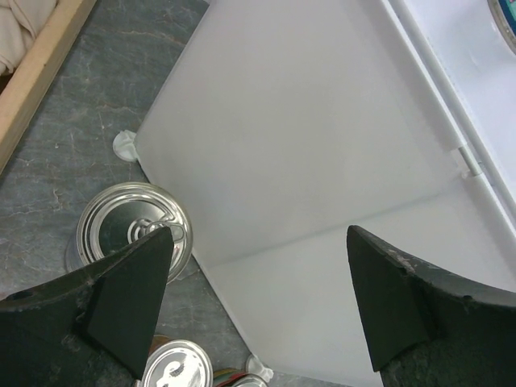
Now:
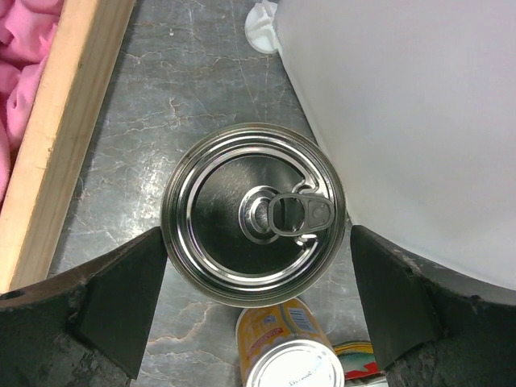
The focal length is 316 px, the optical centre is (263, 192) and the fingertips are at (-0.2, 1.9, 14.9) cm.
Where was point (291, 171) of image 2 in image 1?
[158, 210]
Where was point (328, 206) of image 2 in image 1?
[182, 229]
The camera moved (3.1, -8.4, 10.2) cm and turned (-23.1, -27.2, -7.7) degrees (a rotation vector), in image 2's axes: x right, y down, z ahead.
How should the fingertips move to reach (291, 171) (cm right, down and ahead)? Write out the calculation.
Match in image 1: (158, 210)
Lens distortion: small
Corrected for the turn = (158, 210) rotated by (23.1, 27.2, 7.7) degrees = (320, 73)
Shift in y = 73 − 171 = -98 px
Pixels from centre = 73 − 192 = -119 px
Depth = (focal length × move down − pixels from centre × move ahead) ÷ shift = (316 × (-8.4) − (-119) × 10.2) ÷ (-98) = (-2654.4 − (-1213.8)) ÷ (-98) = -1440.6 ÷ (-98) = 14.7 cm
Right of the camera = (x − centre x) × depth ÷ focal length = (291 − 263) × 14.7 ÷ 316 = 1.3 cm
Down from the camera = (y − centre y) × depth ÷ focal length = (171 − 192) × 14.7 ÷ 316 = -1.0 cm
From the fingertips = (right, down, depth) − fingertips = (1.3, -1.0, 14.7) − (-0.2, 1.9, 14.9) = (1.5, -2.9, -0.2) cm
If I closed now, would that point be between the fingertips? no
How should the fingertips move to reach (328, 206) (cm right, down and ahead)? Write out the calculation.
Match in image 1: (182, 229)
Lens distortion: small
Corrected for the turn = (182, 229) rotated by (23.1, 27.2, 7.7) degrees = (341, 96)
Shift in y = 96 − 206 = -110 px
Pixels from centre = 96 − 192 = -96 px
Depth = (focal length × move down − pixels from centre × move ahead) ÷ shift = (316 × (-8.4) − (-96) × 10.2) ÷ (-110) = (-2654.4 − (-979.2)) ÷ (-110) = -1675.2 ÷ (-110) = 15.2 cm
Right of the camera = (x − centre x) × depth ÷ focal length = (328 − 263) × 15.2 ÷ 316 = 3.1 cm
Down from the camera = (y − centre y) × depth ÷ focal length = (206 − 192) × 15.2 ÷ 316 = 0.7 cm
From the fingertips = (right, down, depth) − fingertips = (3.1, 0.7, 15.2) − (-0.2, 1.9, 14.9) = (3.3, -1.2, 0.3) cm
If I closed now, would that point be between the fingertips? maybe
